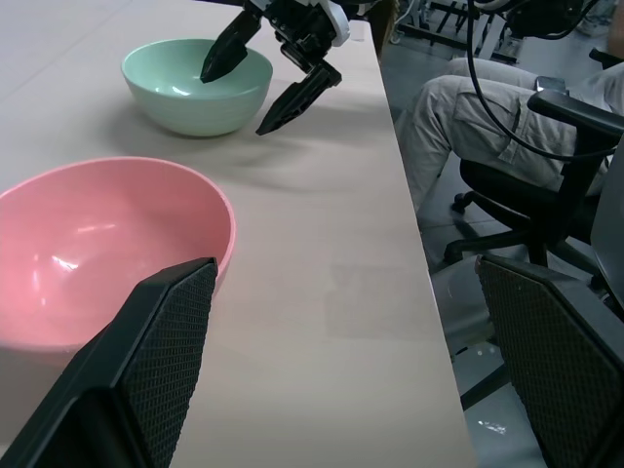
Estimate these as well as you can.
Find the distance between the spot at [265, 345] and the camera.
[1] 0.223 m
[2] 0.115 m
1
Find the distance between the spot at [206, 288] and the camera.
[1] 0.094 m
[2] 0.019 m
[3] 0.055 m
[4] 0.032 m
1
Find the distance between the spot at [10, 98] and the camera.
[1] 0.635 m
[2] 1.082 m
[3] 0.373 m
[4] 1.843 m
3
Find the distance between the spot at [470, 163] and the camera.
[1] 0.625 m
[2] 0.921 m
2
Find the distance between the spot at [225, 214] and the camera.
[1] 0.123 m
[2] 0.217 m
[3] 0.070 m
2
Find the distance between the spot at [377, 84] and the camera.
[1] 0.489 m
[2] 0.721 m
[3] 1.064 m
1
